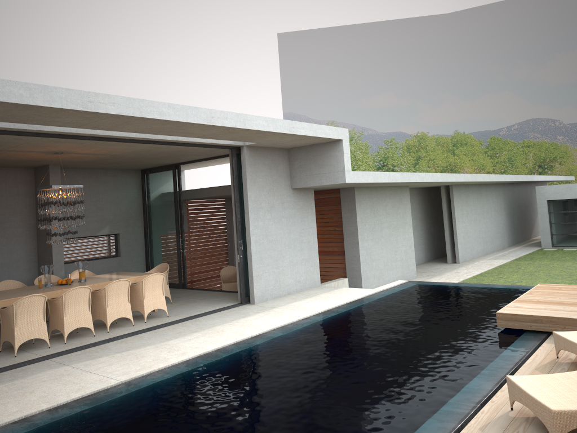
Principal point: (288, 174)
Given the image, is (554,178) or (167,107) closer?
(167,107)

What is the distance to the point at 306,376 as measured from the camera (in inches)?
223

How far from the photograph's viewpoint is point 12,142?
8.04 metres

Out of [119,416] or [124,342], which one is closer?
[119,416]

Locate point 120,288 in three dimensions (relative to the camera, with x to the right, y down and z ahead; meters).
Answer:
(-2.92, 1.99, 8.67)

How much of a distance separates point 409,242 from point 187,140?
9087mm

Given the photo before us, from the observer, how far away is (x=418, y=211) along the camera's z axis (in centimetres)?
1987

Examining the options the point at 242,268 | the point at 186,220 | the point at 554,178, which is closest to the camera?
the point at 242,268

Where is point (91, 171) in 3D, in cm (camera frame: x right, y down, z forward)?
(-509, -9, 1282)

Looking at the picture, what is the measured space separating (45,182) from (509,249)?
19501 mm

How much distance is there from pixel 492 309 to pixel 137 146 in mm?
6952

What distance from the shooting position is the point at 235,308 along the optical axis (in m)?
9.92

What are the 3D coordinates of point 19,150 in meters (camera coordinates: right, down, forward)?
(-4.82, -0.43, 8.93)

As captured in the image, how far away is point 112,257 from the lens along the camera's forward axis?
13.1 meters

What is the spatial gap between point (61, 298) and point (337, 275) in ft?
26.4

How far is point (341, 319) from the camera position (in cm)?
830

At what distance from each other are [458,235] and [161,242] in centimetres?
1137

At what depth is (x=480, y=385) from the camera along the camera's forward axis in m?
5.01

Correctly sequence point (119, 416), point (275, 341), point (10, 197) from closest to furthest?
point (119, 416) → point (275, 341) → point (10, 197)

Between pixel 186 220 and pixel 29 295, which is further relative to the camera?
pixel 186 220

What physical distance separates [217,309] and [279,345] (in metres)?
3.00

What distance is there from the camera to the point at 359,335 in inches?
286

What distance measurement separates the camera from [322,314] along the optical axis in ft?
29.0
